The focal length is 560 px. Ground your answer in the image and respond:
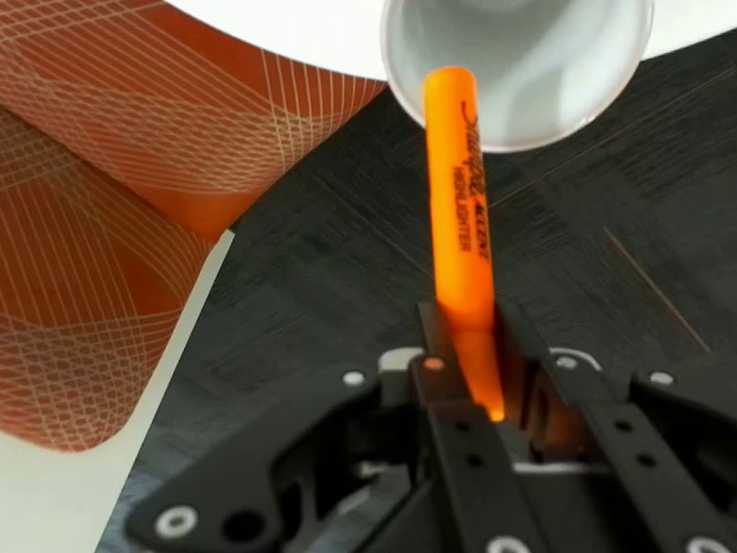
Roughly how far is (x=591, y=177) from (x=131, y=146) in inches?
36.55

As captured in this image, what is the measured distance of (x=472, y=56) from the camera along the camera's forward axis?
237mm

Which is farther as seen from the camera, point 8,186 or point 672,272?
point 672,272

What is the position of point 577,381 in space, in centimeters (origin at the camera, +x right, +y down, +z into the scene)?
(4.5, 2.2, 12.0)

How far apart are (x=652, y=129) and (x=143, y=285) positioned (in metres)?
0.988

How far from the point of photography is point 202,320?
70.00 inches

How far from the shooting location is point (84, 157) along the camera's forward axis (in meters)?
0.764

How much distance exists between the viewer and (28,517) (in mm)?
777

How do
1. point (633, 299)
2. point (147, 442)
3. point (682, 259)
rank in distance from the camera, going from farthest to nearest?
point (147, 442), point (633, 299), point (682, 259)

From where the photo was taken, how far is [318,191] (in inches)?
52.78

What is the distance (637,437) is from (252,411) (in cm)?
220.4

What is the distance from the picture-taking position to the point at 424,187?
1297 mm

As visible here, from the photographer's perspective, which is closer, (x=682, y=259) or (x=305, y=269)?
(x=682, y=259)

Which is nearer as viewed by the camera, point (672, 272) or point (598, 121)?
point (598, 121)

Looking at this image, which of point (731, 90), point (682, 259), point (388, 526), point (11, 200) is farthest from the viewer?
point (682, 259)

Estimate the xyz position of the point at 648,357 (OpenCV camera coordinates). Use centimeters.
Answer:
(80.9, 23.4, 163.7)

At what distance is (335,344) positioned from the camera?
1.788 meters

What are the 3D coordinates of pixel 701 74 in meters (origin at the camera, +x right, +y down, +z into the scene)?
(0.607, -0.370, 1.036)

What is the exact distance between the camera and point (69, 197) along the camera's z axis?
2.423 feet

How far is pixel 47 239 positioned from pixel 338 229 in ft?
2.613

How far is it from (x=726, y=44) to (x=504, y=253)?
0.615m

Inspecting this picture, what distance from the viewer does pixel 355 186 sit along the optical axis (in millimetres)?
1316

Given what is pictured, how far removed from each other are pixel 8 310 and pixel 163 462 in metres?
2.257
